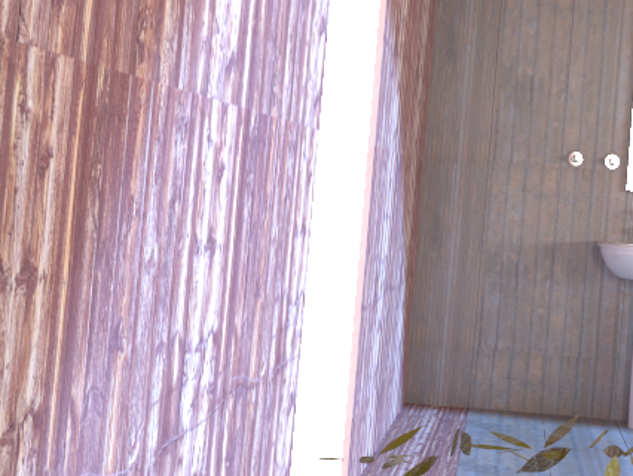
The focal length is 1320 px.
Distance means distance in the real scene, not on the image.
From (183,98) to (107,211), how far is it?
389 millimetres

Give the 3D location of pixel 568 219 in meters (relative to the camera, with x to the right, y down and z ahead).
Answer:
(1.34, -0.10, 6.93)

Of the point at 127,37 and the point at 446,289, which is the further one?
the point at 446,289

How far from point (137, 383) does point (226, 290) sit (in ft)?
1.88

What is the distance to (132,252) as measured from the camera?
204 centimetres

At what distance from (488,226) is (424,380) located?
34.8 inches

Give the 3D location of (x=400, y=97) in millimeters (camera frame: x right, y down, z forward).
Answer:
(355, -596, 5578)

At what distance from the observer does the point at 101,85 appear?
1.82 m

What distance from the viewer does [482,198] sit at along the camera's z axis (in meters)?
7.00

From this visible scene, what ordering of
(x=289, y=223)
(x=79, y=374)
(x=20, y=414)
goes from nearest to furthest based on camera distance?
1. (x=20, y=414)
2. (x=79, y=374)
3. (x=289, y=223)

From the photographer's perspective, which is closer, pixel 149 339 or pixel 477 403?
pixel 149 339

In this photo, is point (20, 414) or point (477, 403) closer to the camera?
point (20, 414)

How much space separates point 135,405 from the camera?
2132mm

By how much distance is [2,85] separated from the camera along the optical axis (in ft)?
4.89

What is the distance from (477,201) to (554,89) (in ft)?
2.38

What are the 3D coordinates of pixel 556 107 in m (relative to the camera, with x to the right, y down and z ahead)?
(1.28, -0.69, 6.92)

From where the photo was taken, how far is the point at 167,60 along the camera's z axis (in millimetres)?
2113

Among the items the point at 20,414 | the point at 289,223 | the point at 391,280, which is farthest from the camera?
the point at 391,280

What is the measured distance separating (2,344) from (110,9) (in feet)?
1.66

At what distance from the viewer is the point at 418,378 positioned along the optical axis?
708 centimetres

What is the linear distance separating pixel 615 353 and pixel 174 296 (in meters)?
5.00

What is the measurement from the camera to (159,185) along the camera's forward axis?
2.14 meters

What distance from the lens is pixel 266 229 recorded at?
3019mm
